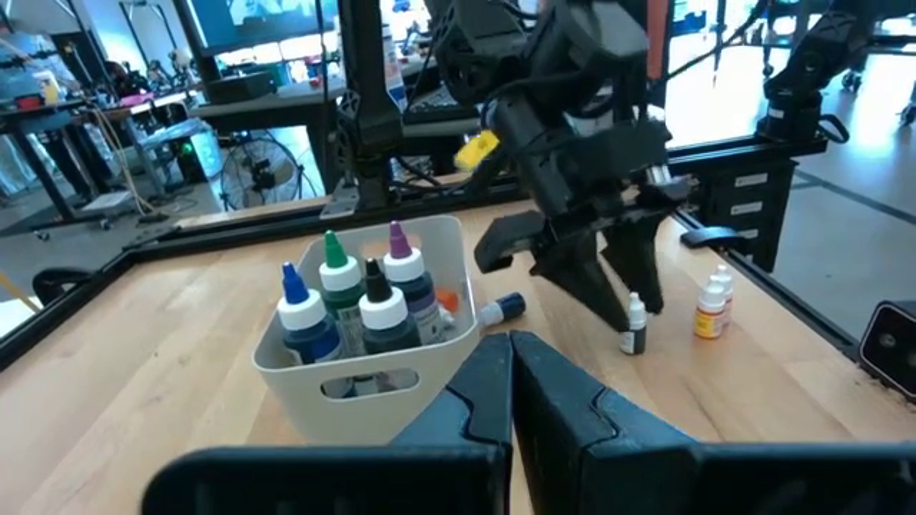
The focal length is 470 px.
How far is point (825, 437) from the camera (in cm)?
26.2
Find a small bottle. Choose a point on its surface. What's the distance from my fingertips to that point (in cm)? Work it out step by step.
Where the fingertips would meet: at (505, 343), depth ≈ 11.0 cm
Small bottle: at (634, 336), depth ≈ 33.7 cm
Ahead = object depth − fingertip depth = 33.7 − 11.0 = 22.7 cm
Right of the fingertips ≈ 11.6 cm
Down from the fingertips ≈ 3.5 cm
Distance = √(ahead² + right² + down²) = √(22.7² + 11.6² + 3.5²) = 25.7 cm
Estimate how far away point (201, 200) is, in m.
3.684
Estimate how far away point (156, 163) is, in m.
4.025
